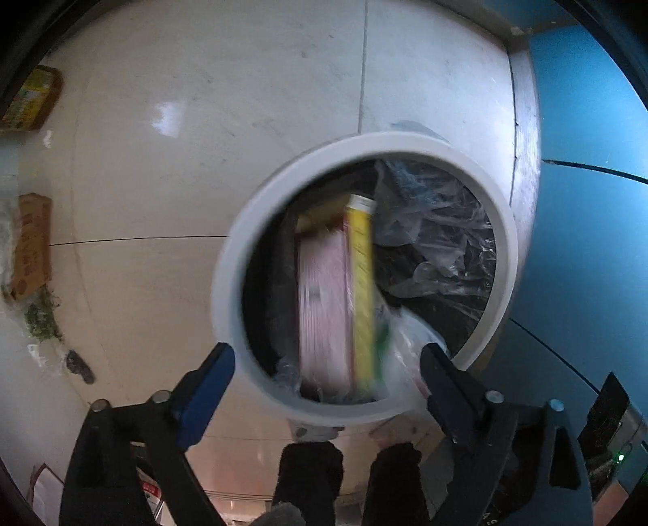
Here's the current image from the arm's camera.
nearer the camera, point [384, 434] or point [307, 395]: point [307, 395]
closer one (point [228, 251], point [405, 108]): point [228, 251]
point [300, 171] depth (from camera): 4.4in
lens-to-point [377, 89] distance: 12.8in
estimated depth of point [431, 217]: 7.0in
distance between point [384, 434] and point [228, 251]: 28.7in
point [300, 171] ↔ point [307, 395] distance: 6.8in
